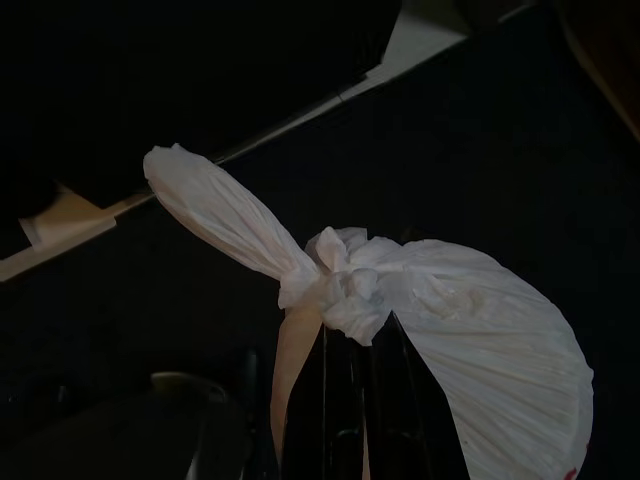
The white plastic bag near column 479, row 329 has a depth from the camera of 5.2 in.
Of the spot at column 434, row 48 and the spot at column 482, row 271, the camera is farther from the spot at column 434, row 48.
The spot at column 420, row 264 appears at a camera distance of 5.4 in.
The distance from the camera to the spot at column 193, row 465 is 8.2 in.
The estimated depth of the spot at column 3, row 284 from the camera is 23.3 in.
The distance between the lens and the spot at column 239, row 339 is 23.4 in.
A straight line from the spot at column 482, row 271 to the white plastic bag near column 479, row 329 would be 0.9 in long.
